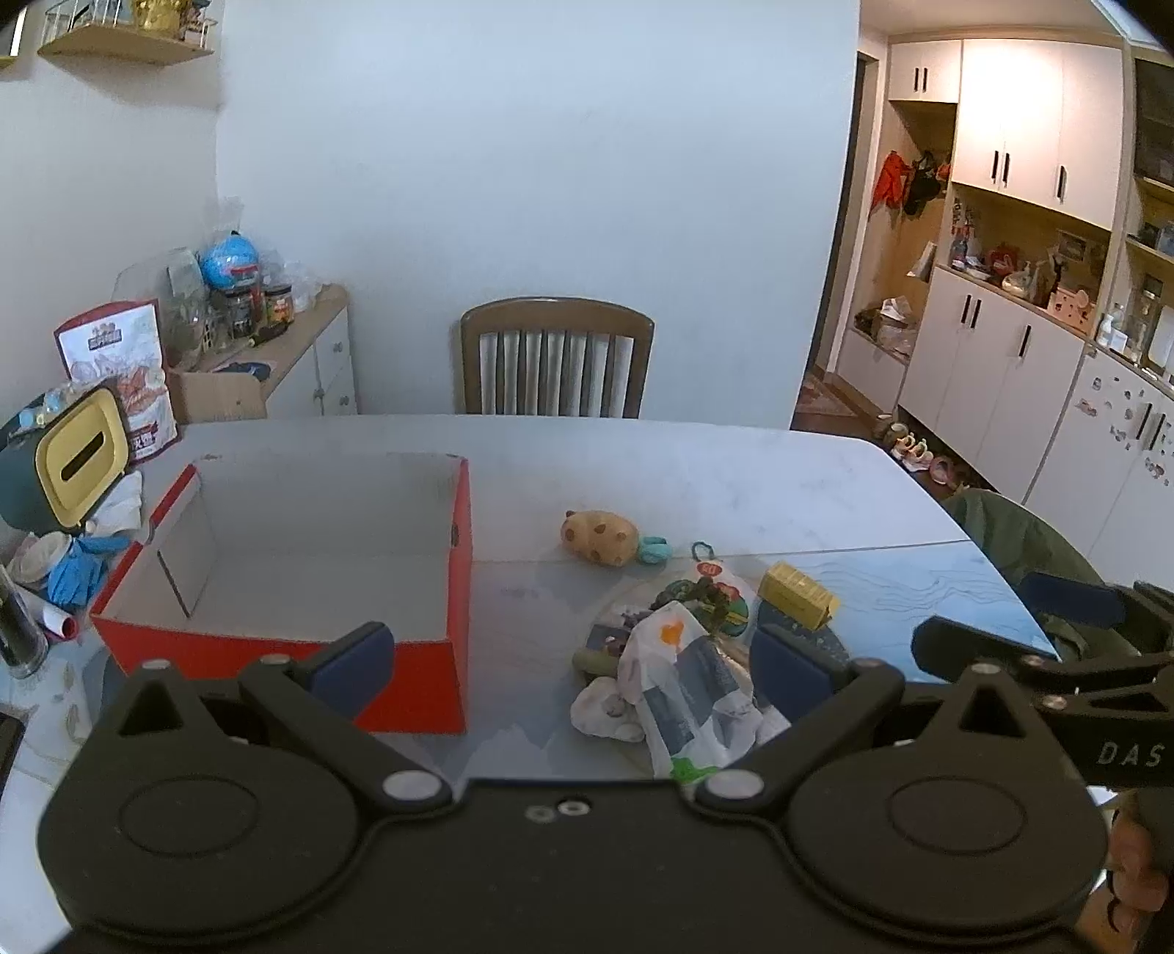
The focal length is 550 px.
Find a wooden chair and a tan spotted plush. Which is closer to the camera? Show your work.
Wooden chair: pixel (558, 360), depth ~ 131.2 cm
Tan spotted plush: pixel (598, 536), depth ~ 50.7 cm
Compare the depths: 50.7 < 131.2
Closer to the camera: tan spotted plush
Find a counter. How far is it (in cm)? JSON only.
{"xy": [734, 470], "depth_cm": 69.9}
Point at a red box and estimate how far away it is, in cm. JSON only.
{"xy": [425, 675], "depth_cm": 31.9}
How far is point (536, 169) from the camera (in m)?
1.111
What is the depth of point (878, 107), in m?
2.108
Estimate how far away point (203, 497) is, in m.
0.449
